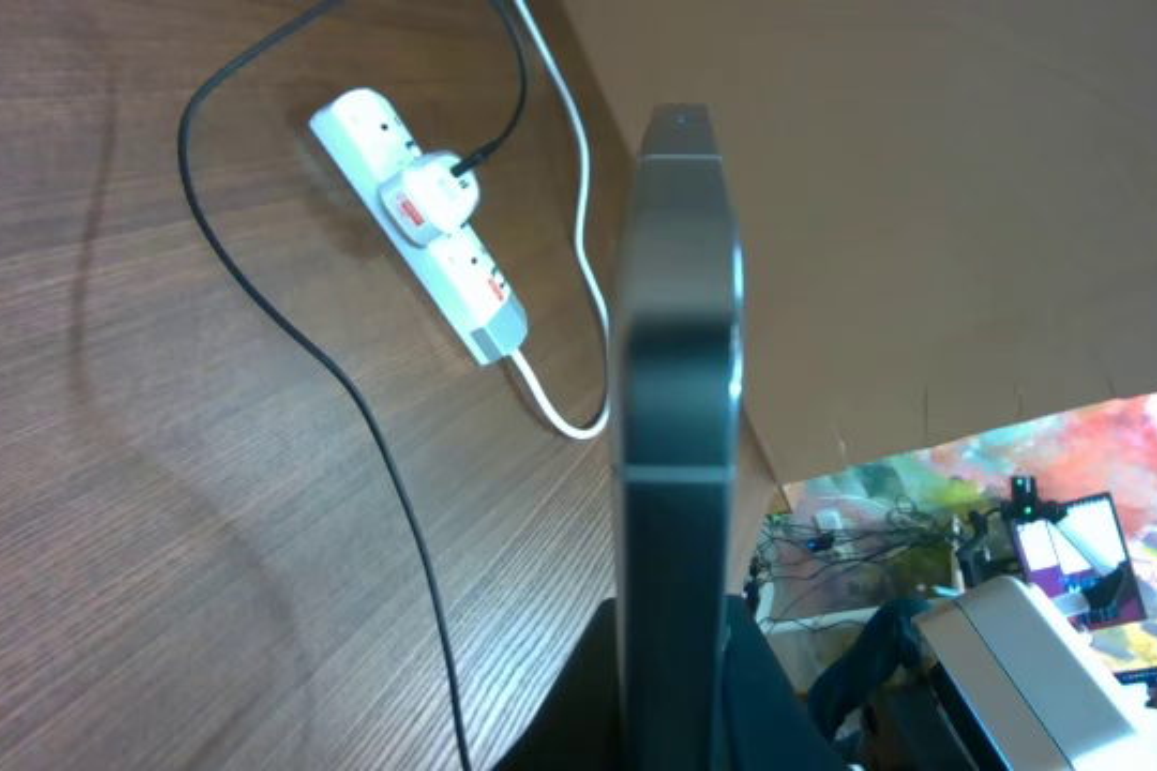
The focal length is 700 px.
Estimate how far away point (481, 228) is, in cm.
57.8
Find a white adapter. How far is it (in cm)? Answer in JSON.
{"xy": [386, 168], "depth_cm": 46.6}
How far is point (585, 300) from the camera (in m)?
0.691
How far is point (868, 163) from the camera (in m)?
0.773
